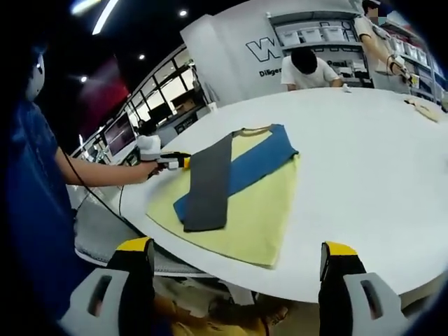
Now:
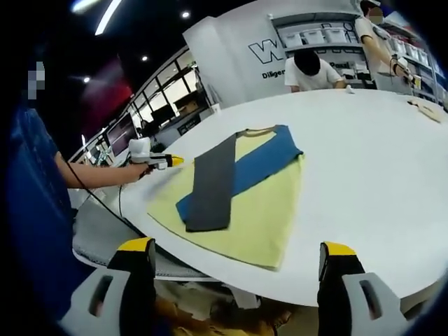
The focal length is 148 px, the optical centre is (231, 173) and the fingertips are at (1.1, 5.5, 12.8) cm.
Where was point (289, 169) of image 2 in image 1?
[285, 168]
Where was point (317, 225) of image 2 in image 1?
[312, 224]
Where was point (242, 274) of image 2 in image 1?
[240, 272]
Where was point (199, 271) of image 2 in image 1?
[195, 268]
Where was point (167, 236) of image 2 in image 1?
[166, 236]
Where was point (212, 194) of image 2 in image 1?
[208, 194]
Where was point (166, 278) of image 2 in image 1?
[163, 274]
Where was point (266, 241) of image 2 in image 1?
[262, 240]
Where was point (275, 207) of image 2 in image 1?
[270, 207]
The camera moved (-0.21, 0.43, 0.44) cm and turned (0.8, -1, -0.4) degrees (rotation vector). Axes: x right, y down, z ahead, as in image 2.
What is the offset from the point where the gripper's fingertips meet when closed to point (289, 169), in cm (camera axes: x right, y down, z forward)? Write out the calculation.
Match in image 1: (285, 168)
Lens distortion: small
Without the rotation = (285, 168) rotated by (-0.8, 1, 0.4) degrees = (288, 170)
Parallax in x = 288 - 289 = -1 px, too small to triangulate
Depth by eye: about 29.7 cm
Right of the camera: about 12.3 cm
Down from the camera: about -0.9 cm
Offset = (right, down, depth) - fingertips = (12.3, -0.9, 29.7) - (1.1, 5.5, 12.8) = (11.2, -6.4, 16.9) cm
Would closing now pinch that exact spot? no
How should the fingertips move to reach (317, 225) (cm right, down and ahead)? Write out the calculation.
Match in image 1: (312, 224)
Lens distortion: too large to triangulate
Depth by eye: about 17.4 cm
Right of the camera: about 12.2 cm
Down from the camera: about 7.4 cm
Offset = (right, down, depth) - fingertips = (12.2, 7.4, 17.4) - (1.1, 5.5, 12.8) = (11.1, 1.9, 4.6) cm
Would closing now pinch that exact spot? no
